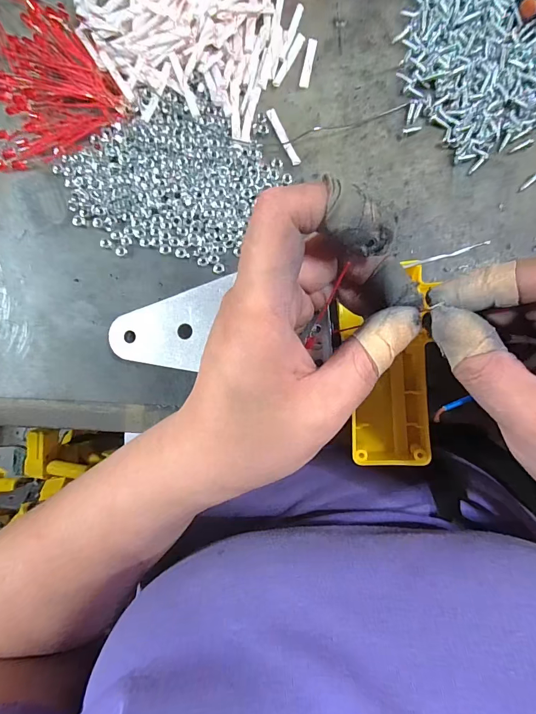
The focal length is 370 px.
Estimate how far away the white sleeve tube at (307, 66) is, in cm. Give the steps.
Opposite edges: (313, 38), (303, 88)
True size ≈ 3.3 cm
Size in pixels = √((313 - 303)² + (88 - 38)²) = 51 px
Depth = focal length · true size / size in pixels = 370 · 3.3 / 51 = 23.9 cm
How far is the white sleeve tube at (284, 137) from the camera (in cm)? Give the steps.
Opposite edges: (268, 109), (297, 165)
True size ≈ 4.1 cm
Size in pixels = √((297 - 268)² + (165 - 109)²) = 63 px
Depth = focal length · true size / size in pixels = 370 · 4.1 / 63 = 24.1 cm
